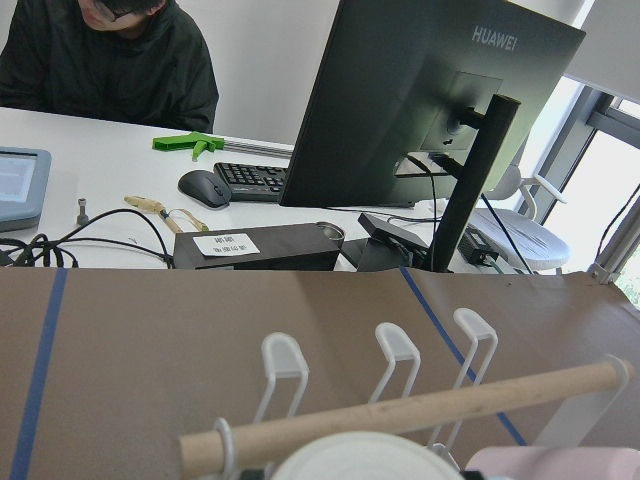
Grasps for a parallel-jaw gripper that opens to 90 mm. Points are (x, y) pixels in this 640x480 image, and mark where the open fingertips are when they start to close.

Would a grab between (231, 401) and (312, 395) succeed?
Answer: Yes

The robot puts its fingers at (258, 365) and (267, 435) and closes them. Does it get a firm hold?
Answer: Yes

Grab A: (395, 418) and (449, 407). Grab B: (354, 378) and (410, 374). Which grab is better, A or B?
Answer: B

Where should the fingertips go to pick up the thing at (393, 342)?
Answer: [[351, 379], [412, 373]]

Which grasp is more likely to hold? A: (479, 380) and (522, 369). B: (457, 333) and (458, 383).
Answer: B

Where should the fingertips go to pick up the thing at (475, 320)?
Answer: [[434, 359], [480, 351]]

